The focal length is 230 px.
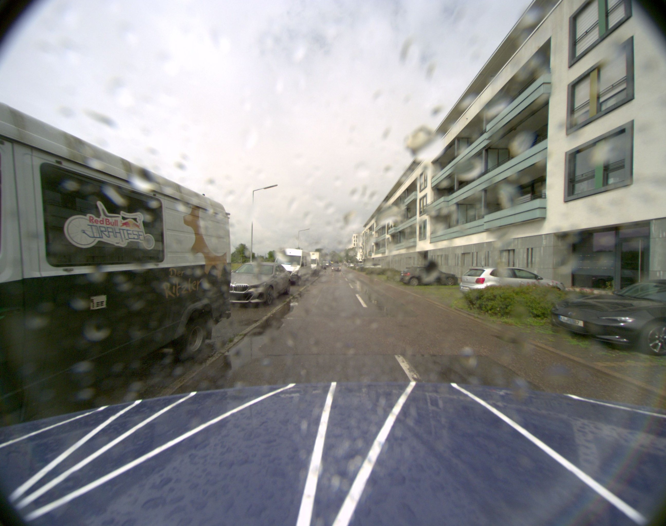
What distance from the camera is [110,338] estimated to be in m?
2.26

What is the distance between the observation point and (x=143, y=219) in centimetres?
465

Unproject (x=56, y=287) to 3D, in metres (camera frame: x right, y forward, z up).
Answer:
(-2.13, 1.79, -0.17)

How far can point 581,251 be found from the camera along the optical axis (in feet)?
42.3

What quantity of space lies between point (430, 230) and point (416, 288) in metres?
17.7

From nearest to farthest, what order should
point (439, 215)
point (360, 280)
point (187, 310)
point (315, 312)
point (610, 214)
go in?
point (187, 310) → point (315, 312) → point (610, 214) → point (360, 280) → point (439, 215)

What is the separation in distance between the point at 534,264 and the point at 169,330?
18.3m

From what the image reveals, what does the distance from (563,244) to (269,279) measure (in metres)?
15.8

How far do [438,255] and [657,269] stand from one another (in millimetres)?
19212

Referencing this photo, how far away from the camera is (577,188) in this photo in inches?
470

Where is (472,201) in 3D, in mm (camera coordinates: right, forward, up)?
(13760, 23251, 6360)

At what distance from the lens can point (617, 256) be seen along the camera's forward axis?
433 inches

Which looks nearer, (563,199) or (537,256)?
(563,199)

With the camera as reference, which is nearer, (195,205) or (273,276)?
(195,205)

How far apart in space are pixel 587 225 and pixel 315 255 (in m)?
22.6

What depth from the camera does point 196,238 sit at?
12.2 ft

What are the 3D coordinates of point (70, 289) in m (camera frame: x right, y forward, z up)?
(-2.16, 1.92, -0.19)

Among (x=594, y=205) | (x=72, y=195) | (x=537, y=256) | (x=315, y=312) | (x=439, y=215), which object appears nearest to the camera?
(x=72, y=195)

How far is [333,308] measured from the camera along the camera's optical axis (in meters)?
8.45

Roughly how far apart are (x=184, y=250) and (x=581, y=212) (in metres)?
16.8

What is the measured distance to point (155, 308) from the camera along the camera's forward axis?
9.18 ft

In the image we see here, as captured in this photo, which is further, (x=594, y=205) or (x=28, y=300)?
(x=594, y=205)

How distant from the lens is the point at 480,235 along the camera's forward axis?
1975 cm
